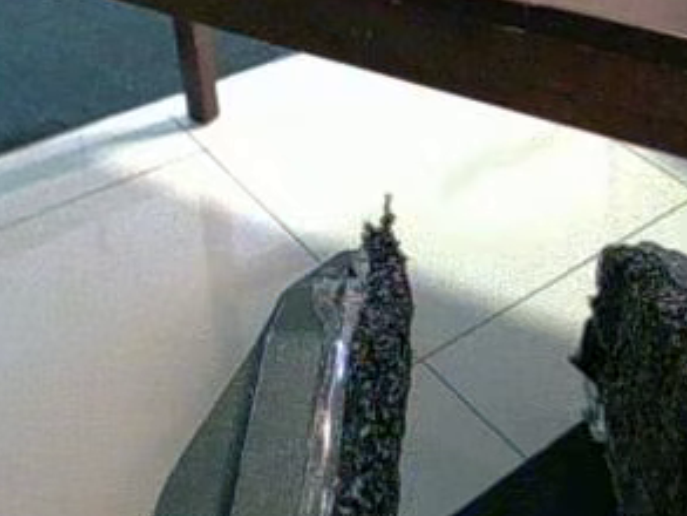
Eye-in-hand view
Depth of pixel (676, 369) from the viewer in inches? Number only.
3
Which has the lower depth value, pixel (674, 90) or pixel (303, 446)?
pixel (303, 446)
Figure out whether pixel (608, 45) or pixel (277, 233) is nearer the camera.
pixel (608, 45)
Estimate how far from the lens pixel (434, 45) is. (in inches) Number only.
18
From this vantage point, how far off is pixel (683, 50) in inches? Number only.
15
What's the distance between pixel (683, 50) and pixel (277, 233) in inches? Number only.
37
